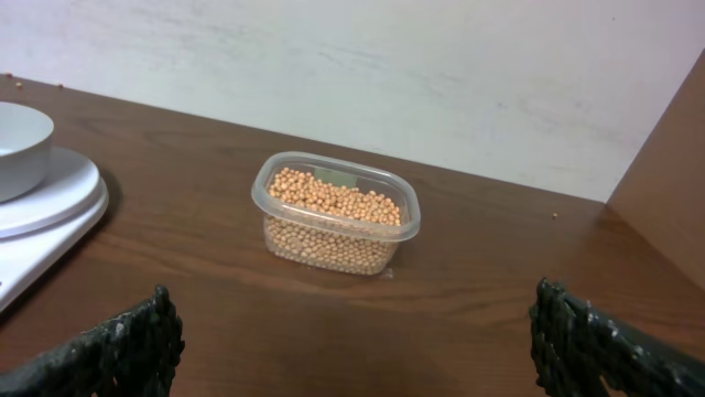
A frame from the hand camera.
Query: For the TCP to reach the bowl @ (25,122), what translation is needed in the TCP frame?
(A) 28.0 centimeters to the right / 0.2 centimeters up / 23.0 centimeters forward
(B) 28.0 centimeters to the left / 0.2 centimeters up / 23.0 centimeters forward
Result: (B) 28.0 centimeters to the left / 0.2 centimeters up / 23.0 centimeters forward
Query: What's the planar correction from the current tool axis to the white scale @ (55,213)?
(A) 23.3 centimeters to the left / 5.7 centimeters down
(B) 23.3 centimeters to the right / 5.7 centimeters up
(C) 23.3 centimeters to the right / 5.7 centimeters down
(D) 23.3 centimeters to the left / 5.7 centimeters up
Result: (A) 23.3 centimeters to the left / 5.7 centimeters down
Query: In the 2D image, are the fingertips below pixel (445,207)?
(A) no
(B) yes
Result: (B) yes
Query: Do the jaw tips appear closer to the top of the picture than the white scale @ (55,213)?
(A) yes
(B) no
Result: (B) no
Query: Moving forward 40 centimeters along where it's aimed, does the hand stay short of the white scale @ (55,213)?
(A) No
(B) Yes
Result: (A) No
